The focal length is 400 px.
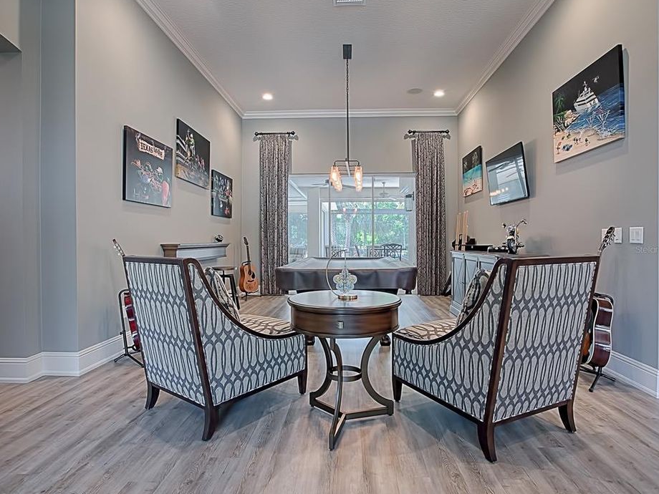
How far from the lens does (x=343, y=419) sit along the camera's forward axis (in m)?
2.17

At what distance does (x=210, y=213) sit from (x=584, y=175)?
4.60 metres

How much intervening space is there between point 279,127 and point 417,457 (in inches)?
258

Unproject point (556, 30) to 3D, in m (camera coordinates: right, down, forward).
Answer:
(2.09, -1.99, 3.69)

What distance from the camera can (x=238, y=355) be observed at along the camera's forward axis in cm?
219

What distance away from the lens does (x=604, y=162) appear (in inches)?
118

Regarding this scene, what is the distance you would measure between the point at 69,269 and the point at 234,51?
10.8 ft

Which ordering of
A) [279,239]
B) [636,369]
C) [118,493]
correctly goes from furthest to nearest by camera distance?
[279,239] > [636,369] > [118,493]

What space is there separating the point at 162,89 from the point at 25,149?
5.85 ft

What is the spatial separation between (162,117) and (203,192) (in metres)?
1.39

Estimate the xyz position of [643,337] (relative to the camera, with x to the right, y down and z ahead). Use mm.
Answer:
(2110, 609, 2677)

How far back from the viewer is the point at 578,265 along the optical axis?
1894 millimetres

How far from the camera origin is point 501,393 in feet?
6.13

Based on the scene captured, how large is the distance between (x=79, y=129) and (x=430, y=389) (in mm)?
3074

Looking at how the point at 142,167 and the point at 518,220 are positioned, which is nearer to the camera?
the point at 142,167

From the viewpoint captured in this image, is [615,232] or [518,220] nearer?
[615,232]

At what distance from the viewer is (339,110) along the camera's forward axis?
717 cm

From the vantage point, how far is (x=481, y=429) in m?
1.88

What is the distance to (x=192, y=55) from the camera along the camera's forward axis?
4979mm

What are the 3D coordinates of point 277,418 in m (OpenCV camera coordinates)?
(-0.30, 1.00, 2.33)

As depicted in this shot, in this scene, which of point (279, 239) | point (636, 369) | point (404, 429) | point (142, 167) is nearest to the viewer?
point (404, 429)

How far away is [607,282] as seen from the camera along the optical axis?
3.05 metres

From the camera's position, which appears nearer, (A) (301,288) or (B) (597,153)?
(B) (597,153)
